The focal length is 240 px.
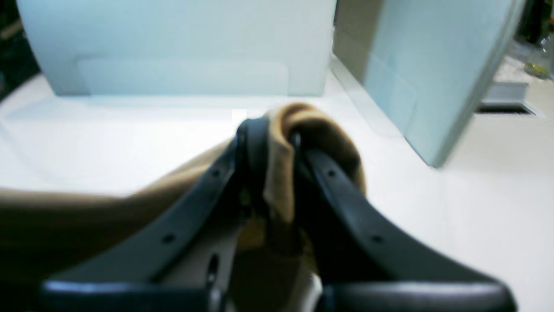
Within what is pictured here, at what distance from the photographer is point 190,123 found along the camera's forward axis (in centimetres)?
54.7

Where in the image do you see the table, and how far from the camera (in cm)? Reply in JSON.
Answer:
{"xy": [125, 138], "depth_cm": 49.4}

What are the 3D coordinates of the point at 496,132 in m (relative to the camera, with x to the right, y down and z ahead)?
(0.527, -0.056, 0.580)

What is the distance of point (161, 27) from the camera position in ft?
1.817

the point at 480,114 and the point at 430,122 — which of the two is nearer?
the point at 430,122

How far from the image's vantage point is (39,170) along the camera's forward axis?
1.347ft

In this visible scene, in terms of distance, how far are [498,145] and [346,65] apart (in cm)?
48.2

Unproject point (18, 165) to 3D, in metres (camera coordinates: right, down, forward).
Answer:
(-0.455, 0.017, 0.417)

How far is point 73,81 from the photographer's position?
2.055 feet

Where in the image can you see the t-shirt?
[310,129]

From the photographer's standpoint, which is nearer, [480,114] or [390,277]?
[390,277]

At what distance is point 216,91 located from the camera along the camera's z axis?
2.157 feet

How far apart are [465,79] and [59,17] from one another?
823mm

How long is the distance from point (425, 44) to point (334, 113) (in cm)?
22.9

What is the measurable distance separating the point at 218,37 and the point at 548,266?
708 millimetres

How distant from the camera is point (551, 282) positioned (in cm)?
30.2

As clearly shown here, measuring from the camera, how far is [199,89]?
2.139 ft

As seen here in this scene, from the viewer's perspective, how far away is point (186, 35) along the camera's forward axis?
0.567 m

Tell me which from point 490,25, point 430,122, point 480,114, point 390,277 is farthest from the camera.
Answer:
point 480,114
